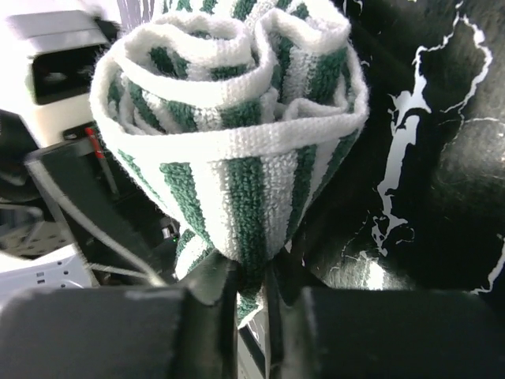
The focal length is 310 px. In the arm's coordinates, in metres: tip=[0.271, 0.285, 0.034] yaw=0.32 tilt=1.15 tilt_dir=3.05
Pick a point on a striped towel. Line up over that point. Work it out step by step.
Striped towel: pixel (232, 110)
Going straight down, the gripper lands at: (297, 219)
Offset right in the picture ~ 0.044 m (measured in the arm's xy plane; from this camera angle, the point appears left of the landing spot)
Offset up in the picture ~ 0.071 m
Picture right, in the arm's axes = (cos(yaw), sin(yaw)) = (cos(0.32), sin(0.32)) = (0.949, 0.315)
Picture up, in the arm's axes = (-sin(yaw), cos(yaw)) = (-0.315, 0.949)
Move = offset right * picture right + offset up * picture up = 0.044 * (0.949, 0.315) + 0.071 * (-0.315, 0.949) = (0.019, 0.081) m
New position = tip + move = (0.271, 0.285) + (0.019, 0.081) = (0.290, 0.366) m
Length of the move = sqrt(0.019**2 + 0.081**2) = 0.083 m
Already lined up (within 0.02 m)? 0.083 >= 0.02, so no
